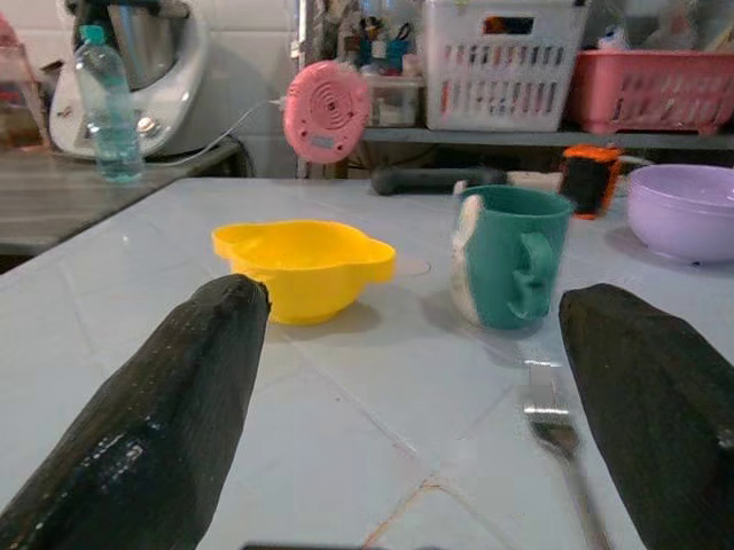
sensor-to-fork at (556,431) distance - 24.2 cm
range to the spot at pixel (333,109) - 70.9 cm
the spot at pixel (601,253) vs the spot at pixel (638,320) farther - The spot at pixel (601,253)
